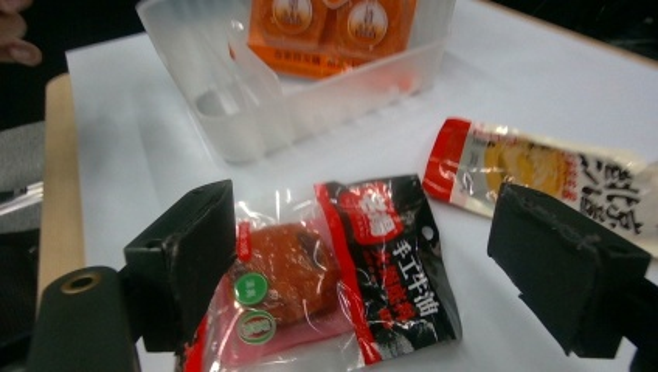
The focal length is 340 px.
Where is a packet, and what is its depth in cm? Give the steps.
Pixel: (315, 37)
Opposite edges: (249, 38), (408, 38)
Size in pixels = 408 - 249 = 159 px
Actual size ≈ 14.9 cm
Depth = focal length × actual size / size in pixels = 340 × 14.9 / 159 = 31.9 cm
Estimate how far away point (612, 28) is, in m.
1.526
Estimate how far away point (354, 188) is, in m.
0.223
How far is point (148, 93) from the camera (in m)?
0.352
